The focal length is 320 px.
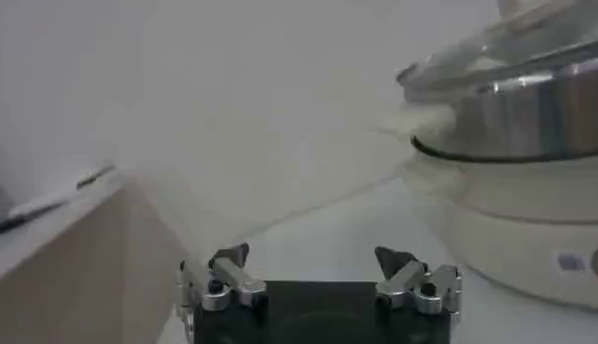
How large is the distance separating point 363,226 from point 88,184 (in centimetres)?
45.7

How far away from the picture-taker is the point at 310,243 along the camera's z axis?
0.536m

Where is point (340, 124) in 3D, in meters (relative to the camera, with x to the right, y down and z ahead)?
(0.082, -0.093, 0.635)

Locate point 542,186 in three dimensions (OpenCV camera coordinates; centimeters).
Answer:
(18.8, 1.1, 24.9)

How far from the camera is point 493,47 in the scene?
42.4cm

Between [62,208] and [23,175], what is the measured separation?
0.932 ft

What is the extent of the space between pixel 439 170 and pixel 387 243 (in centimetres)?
17.9

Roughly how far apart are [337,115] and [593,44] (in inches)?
17.72

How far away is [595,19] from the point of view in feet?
1.231

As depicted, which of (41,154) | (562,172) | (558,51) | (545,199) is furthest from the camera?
(41,154)

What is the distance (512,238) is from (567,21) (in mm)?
295

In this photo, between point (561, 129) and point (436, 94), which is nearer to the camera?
point (561, 129)

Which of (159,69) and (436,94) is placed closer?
(436,94)

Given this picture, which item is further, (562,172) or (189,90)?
(189,90)

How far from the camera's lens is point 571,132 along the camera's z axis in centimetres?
21.7

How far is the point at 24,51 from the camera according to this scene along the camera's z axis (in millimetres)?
565

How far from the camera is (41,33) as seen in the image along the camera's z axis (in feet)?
1.831

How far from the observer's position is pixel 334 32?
0.580 metres

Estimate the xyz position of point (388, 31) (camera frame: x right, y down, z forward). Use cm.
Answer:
(16.2, -25.3, 58.1)

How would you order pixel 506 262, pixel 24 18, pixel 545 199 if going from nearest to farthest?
pixel 545 199
pixel 506 262
pixel 24 18

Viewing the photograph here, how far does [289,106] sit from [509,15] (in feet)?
1.388

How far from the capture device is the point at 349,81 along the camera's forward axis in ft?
1.999

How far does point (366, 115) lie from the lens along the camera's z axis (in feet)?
2.070
